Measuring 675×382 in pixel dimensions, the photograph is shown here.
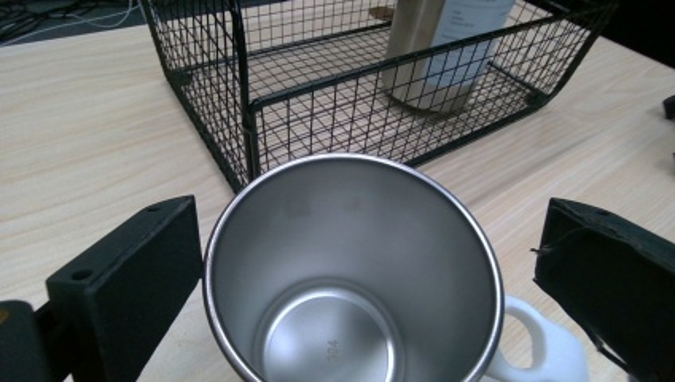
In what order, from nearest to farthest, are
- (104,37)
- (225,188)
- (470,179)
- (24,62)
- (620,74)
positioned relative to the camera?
(225,188)
(470,179)
(24,62)
(104,37)
(620,74)

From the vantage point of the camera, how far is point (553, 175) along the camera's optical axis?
0.277m

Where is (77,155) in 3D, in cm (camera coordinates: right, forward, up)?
(-18.8, 24.8, 2.6)

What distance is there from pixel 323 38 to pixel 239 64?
0.279m

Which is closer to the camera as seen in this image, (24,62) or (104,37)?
(24,62)

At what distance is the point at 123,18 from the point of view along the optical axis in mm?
1675

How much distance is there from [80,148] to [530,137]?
368mm

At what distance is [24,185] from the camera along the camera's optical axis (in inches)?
8.94

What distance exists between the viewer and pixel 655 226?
0.821 feet

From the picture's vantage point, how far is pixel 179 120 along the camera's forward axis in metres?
0.281

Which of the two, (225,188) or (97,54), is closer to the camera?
(225,188)

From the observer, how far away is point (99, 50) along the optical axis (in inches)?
13.42

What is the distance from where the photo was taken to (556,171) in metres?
0.281

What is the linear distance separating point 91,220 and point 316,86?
0.553 ft

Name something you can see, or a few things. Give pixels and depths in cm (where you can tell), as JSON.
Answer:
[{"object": "handle", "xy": [540, 350]}, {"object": "upright steel tumbler", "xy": [417, 34], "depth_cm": 26.2}]

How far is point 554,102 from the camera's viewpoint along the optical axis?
0.349m

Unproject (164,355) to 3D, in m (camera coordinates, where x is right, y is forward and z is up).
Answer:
(-0.087, 0.173, -0.084)

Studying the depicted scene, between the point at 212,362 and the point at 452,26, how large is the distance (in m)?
0.260
